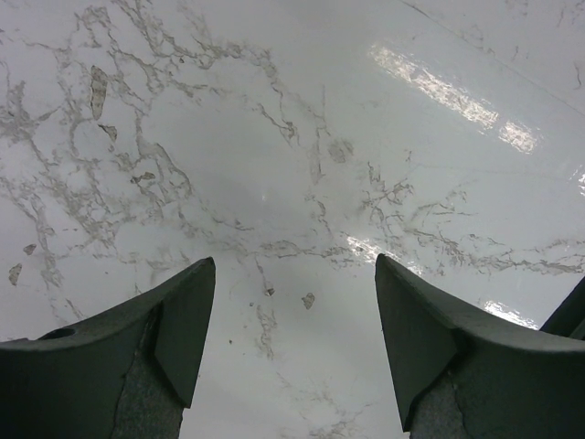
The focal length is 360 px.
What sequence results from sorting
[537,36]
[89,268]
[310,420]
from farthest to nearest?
[310,420] → [89,268] → [537,36]

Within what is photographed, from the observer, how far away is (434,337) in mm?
85

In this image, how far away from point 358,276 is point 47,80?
20.6 cm

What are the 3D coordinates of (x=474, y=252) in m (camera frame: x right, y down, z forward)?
(0.106, 0.019, 0.214)

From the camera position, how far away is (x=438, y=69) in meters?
0.186

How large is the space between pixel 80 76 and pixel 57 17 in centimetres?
2.9

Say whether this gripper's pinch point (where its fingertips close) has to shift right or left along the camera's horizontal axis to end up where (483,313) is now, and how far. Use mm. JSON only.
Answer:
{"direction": "right", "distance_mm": 48}

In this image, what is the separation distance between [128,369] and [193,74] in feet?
0.523

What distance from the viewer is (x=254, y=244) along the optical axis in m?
0.214

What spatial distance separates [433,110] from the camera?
0.627 feet

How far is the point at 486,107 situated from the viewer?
190 millimetres

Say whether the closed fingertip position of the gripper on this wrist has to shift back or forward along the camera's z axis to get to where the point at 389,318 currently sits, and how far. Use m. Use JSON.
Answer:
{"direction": "back", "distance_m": 0.024}

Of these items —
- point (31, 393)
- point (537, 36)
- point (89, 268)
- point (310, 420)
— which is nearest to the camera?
point (31, 393)

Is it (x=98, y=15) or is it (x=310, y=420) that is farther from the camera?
(x=310, y=420)

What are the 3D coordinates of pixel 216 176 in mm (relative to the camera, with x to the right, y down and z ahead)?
(-46, -25, 203)

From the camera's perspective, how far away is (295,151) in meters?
0.199

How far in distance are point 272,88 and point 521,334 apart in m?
0.161

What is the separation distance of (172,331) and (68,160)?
0.512ft

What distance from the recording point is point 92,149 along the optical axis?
20.0 centimetres

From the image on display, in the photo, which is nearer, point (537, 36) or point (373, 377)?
point (537, 36)

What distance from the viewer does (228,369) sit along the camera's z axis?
0.239m

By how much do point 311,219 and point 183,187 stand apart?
76 mm

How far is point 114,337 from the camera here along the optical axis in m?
0.070

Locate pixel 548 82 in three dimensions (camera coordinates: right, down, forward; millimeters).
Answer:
(132, -73, 186)

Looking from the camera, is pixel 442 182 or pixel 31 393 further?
pixel 442 182

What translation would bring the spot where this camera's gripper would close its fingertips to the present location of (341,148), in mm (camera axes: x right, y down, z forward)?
(26, -58, 48)

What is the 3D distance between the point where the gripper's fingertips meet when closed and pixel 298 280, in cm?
7.3
